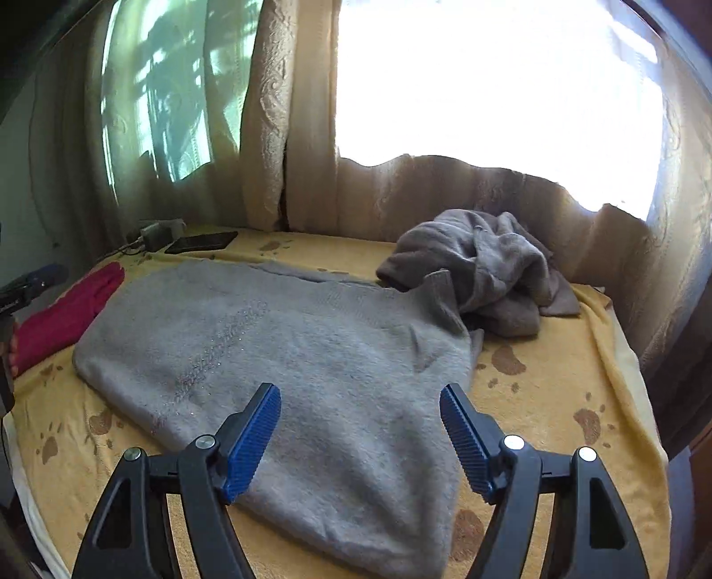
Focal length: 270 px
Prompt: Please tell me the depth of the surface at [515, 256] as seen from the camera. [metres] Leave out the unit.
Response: 0.255

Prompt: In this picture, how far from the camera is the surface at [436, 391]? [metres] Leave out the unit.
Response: 0.202

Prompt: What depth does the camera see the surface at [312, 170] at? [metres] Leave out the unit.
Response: 0.419

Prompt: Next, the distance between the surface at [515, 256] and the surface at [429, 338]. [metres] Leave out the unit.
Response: 0.132

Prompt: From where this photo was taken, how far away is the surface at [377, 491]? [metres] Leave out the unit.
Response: 0.143

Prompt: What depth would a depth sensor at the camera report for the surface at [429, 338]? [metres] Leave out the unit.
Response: 0.258

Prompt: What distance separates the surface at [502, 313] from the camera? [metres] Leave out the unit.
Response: 0.261

